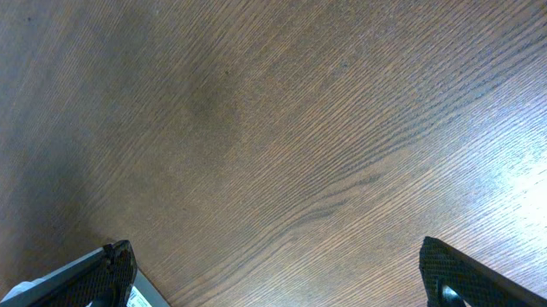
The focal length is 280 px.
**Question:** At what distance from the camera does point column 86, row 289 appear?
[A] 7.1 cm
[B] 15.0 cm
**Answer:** [A]

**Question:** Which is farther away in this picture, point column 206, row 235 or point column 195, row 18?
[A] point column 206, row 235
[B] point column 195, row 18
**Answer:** [A]

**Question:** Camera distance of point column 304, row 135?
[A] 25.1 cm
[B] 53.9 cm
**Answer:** [A]

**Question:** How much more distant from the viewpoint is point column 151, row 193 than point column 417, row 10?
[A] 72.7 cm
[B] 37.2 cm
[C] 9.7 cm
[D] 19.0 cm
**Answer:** [C]

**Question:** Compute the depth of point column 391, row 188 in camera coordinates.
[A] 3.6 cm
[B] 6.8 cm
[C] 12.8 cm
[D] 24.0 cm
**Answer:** [D]

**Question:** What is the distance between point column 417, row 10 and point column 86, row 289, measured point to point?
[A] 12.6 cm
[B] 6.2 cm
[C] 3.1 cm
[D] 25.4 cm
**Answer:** [D]

